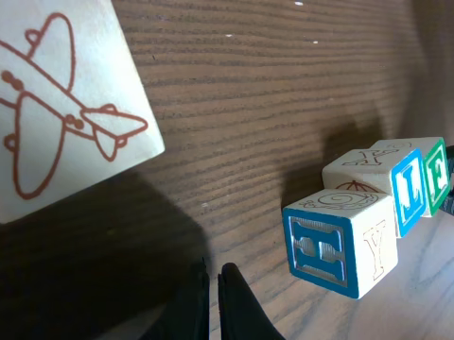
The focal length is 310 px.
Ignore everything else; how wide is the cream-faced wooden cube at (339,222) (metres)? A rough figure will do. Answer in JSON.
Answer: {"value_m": 0.04}
